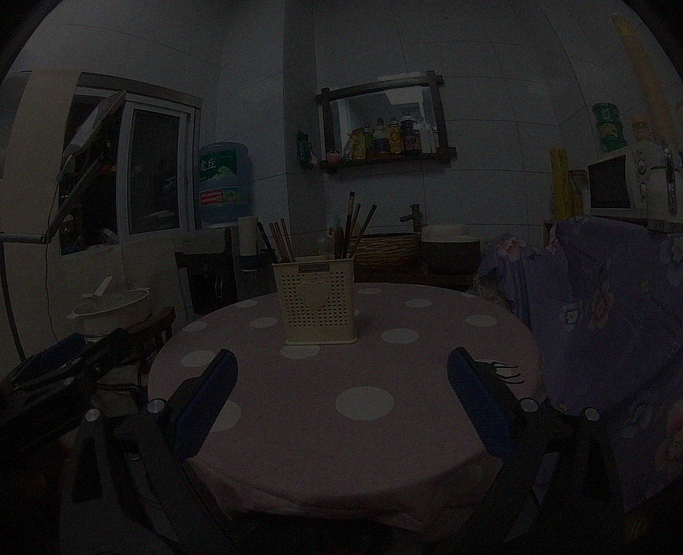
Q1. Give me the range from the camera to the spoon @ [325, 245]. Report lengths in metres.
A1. 0.474 meters.

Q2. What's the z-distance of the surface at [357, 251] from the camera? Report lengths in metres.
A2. 1.093 meters.

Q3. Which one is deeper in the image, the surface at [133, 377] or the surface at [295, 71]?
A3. The surface at [295, 71].

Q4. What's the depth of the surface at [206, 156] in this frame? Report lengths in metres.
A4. 0.999 meters.

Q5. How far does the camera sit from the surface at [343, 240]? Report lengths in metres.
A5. 0.442 meters.

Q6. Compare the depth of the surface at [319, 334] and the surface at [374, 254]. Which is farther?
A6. The surface at [374, 254].

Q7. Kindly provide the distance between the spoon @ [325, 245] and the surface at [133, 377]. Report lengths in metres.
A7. 0.631 meters.

